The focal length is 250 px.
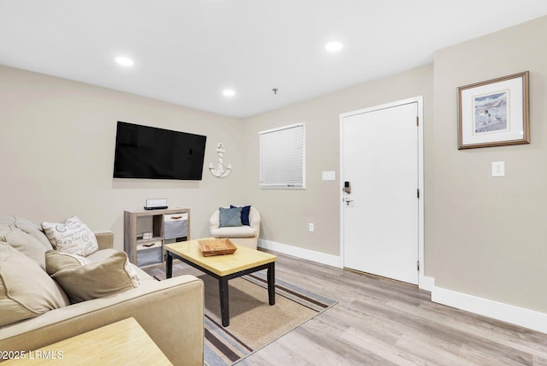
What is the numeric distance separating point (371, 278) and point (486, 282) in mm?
1141

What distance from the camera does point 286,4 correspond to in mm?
1833

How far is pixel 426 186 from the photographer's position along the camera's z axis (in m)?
2.71

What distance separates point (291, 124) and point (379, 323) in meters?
2.94

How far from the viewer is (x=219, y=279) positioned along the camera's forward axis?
201cm

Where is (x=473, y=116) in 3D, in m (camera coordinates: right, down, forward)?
(1.77, -0.59, 2.23)

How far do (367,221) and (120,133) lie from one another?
3.47 meters

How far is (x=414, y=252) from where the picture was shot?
2788 millimetres

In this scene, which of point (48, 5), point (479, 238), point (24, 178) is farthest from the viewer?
point (24, 178)

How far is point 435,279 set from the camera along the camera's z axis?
2.43 m

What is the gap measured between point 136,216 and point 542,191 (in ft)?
13.6

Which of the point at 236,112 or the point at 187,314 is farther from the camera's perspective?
the point at 236,112

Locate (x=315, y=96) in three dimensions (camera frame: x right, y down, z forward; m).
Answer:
(0.62, -1.26, 3.71)

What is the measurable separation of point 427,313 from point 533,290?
0.78m

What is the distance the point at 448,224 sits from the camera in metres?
2.36

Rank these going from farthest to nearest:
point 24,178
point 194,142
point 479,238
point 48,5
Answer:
point 194,142 > point 24,178 > point 479,238 > point 48,5

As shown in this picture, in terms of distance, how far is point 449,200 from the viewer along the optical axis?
2357 mm

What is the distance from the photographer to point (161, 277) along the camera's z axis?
3.09 meters

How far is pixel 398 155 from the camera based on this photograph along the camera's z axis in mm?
2914

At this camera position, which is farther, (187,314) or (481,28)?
(481,28)

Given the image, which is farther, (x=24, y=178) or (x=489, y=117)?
(x=24, y=178)

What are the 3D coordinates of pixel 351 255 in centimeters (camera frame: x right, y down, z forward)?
(103, 95, 332)

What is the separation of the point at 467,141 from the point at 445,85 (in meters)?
0.58
